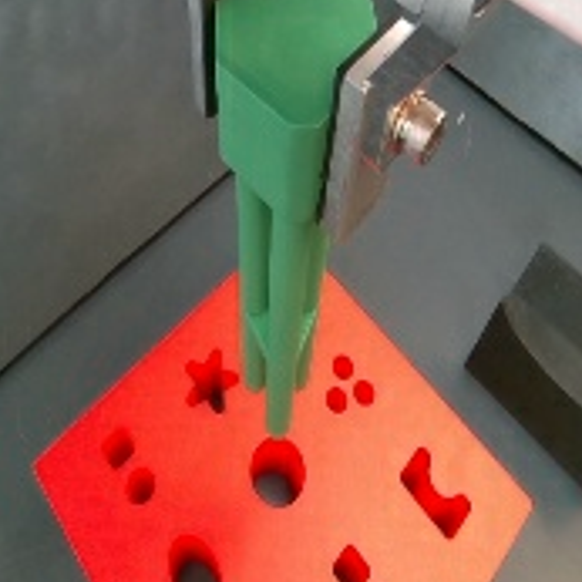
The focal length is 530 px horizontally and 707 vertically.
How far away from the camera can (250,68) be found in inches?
4.87

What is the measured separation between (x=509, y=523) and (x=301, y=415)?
139 millimetres

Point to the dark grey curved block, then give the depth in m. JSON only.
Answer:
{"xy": [576, 365], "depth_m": 0.455}

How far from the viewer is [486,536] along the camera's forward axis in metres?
0.342

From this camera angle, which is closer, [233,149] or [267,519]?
[233,149]

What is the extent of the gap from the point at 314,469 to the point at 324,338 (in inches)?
2.93

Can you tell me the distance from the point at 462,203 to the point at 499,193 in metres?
0.042

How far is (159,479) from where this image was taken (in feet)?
1.097

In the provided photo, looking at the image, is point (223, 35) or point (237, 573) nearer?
point (223, 35)

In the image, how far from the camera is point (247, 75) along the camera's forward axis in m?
0.123

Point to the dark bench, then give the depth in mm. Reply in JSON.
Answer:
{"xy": [31, 291], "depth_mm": 406}

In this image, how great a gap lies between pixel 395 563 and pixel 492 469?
0.275 feet

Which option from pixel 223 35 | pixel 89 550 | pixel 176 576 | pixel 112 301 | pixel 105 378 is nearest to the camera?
pixel 223 35

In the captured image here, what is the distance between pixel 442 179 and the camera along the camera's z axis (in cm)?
53.6

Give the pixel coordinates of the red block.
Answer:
[284,506]

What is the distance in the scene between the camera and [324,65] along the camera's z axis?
0.126m

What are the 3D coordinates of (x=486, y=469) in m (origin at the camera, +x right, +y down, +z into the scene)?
(0.127, 0.087, 0.360)

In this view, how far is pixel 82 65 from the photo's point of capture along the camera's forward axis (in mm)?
404

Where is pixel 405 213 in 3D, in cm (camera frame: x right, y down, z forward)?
(10.9, -5.6, 51.3)

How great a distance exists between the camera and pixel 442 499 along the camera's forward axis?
0.354 meters
